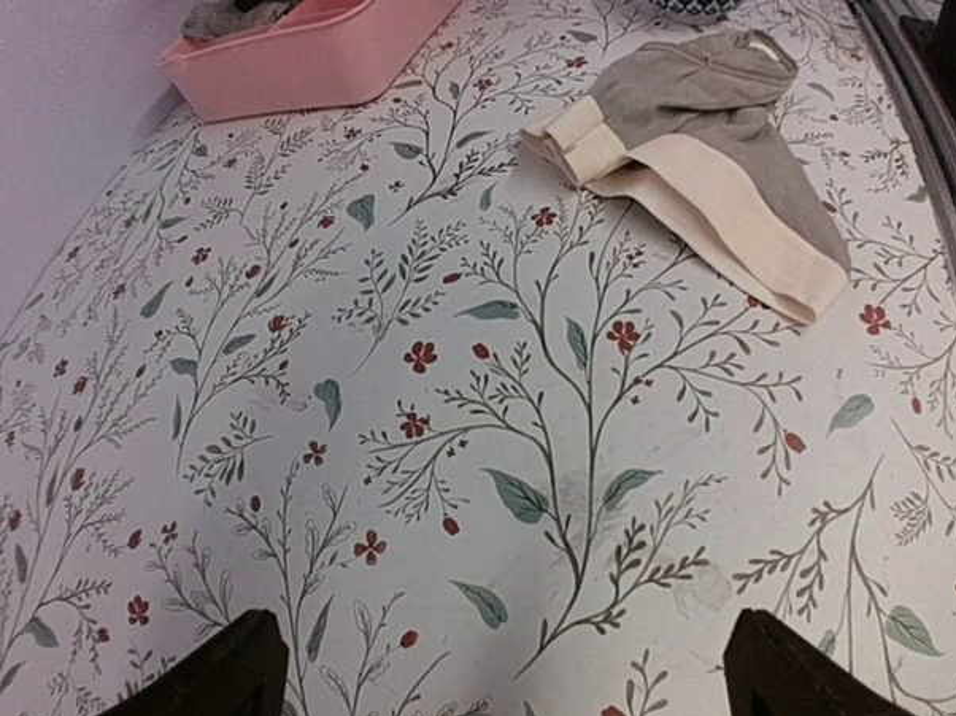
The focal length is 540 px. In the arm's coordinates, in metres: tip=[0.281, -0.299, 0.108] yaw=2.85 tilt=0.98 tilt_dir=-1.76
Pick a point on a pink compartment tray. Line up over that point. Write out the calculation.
Pink compartment tray: pixel (337, 51)
Spot straight below the gripper: (547, 653)
Offset right in the picture ≈ -0.132 m
Offset up in the picture ≈ 0.375 m
Picture right, in the arm's axes = (cos(yaw), sin(yaw)) = (cos(2.85), sin(2.85)) = (-0.958, 0.287)
Picture up, in the arm's axes = (-sin(yaw), cos(yaw)) = (-0.287, -0.958)
Move = offset right × picture right + offset up × picture up = -0.132 × (-0.958, 0.287) + 0.375 × (-0.287, -0.958) = (0.019, -0.397) m
Goal = tip + move = (0.281, -0.299) + (0.019, -0.397) = (0.300, -0.696) m
Length of the move = √(0.019² + (-0.397)²) = 0.397 m
Lined up already (within 0.02 m)? 0.397 ≥ 0.02, so no
